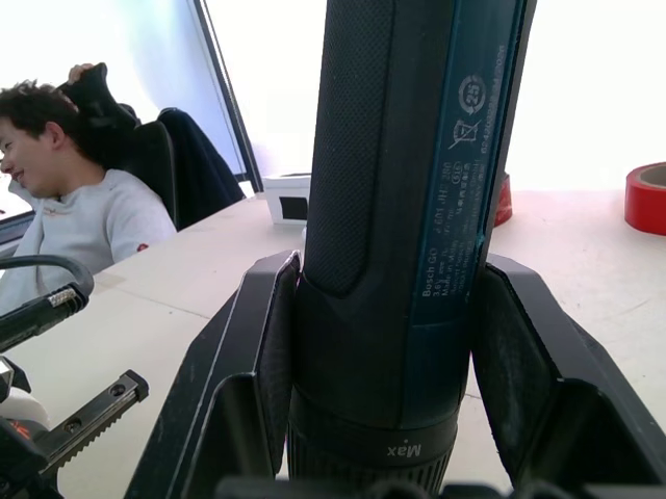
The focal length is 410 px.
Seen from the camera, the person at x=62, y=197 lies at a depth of 94.0 cm.
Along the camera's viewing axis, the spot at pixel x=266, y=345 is 6.3 cm out.
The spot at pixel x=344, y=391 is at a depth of 7.6 cm.
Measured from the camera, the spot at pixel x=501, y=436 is 7.1 cm away.
